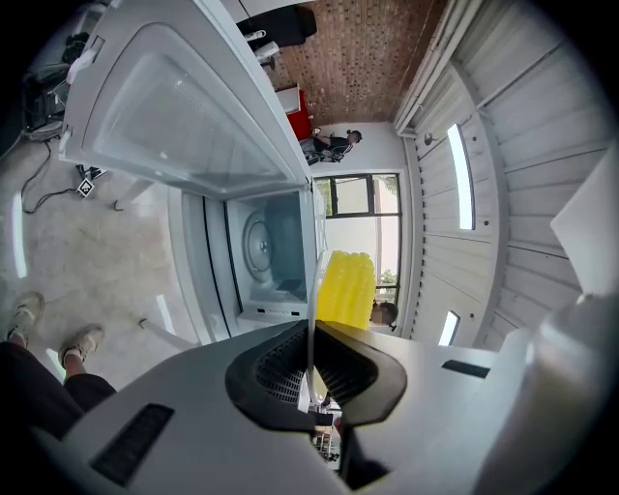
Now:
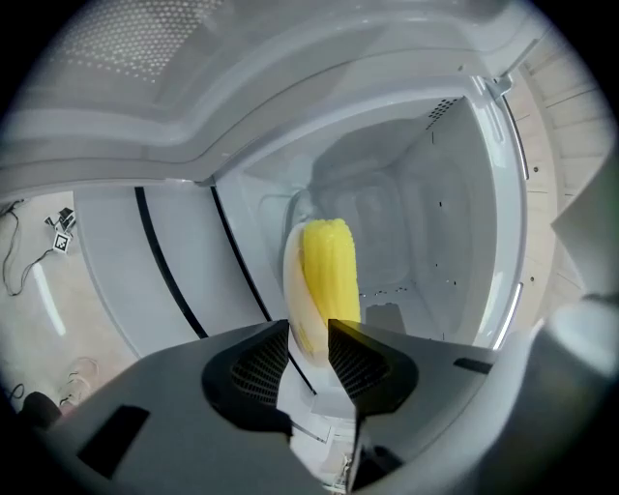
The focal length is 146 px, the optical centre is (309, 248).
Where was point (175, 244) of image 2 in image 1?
[210, 215]
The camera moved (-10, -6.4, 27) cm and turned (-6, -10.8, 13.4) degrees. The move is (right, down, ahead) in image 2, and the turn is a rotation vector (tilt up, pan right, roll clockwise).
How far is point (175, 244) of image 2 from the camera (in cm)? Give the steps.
In image 1: (210, 215)
Lens distortion: too large to triangulate
Estimated depth ≈ 9.1 cm
